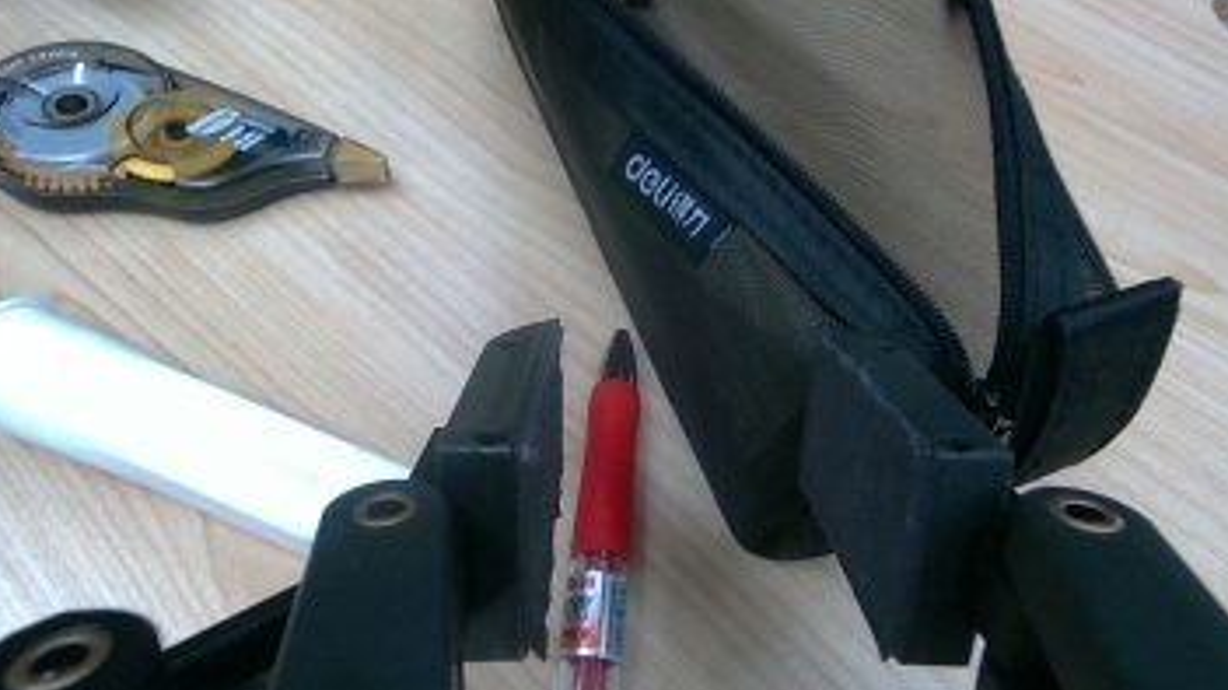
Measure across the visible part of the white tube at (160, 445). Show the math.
Real span: about 2.1 cm
Edge pixels: (145, 484), (189, 377)
Span in the image = sqrt((189 - 145)^2 + (484 - 377)^2) = 116 px
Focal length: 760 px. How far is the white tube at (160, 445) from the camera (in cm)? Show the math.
Depth = focal length * real span / span in the image = 760 * 2.1 / 116 = 13.8 cm
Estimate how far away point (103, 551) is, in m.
0.145
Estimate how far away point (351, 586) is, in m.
0.062
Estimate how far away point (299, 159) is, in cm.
19.2
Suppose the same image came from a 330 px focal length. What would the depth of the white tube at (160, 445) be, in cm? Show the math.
Depth = focal length * real span / span in the image = 330 * 2.1 / 116 = 6.0 cm
